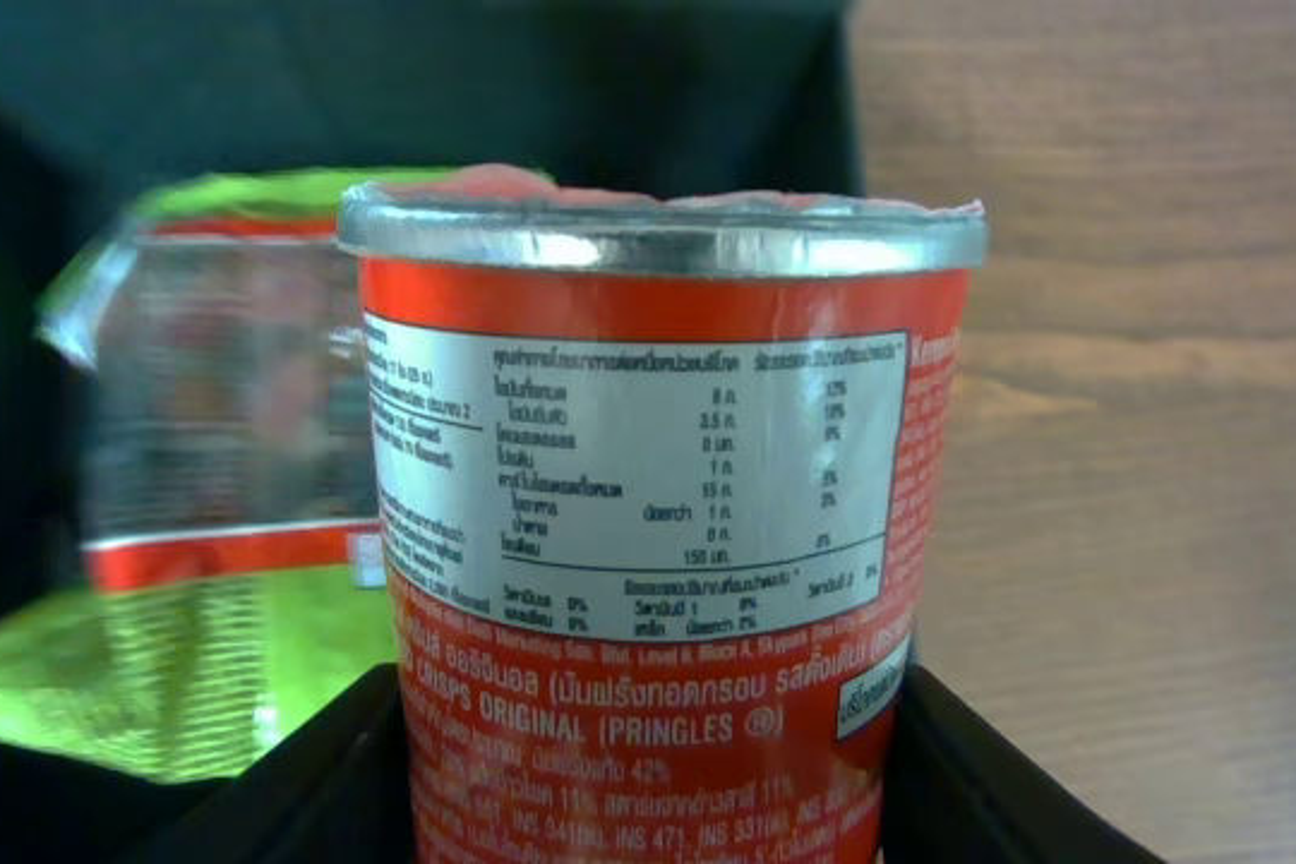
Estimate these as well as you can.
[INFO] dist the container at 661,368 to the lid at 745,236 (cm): 1.2
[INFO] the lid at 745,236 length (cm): 5.7
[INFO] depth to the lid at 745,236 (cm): 5.8
